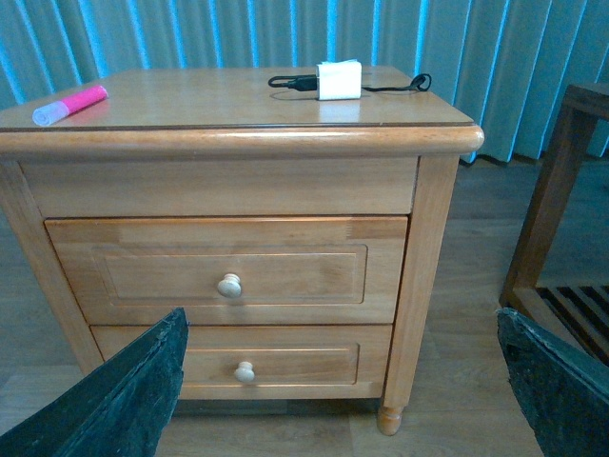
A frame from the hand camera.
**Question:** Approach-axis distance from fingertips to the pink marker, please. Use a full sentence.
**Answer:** Ignoring sideways offset, the pink marker is ahead of the fingertips along the tool axis by 265 mm.

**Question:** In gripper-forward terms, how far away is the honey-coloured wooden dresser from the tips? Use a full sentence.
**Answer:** Counting only the direction the gripper points, the honey-coloured wooden dresser is ahead of the jaw tips by 260 mm.

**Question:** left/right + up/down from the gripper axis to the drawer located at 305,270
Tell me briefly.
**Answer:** Move 8 mm left and 172 mm down.

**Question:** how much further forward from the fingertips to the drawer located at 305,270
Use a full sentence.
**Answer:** The forward offset of the drawer located at 305,270 from the gripper's fingertips along the gripper's axis is 260 mm.

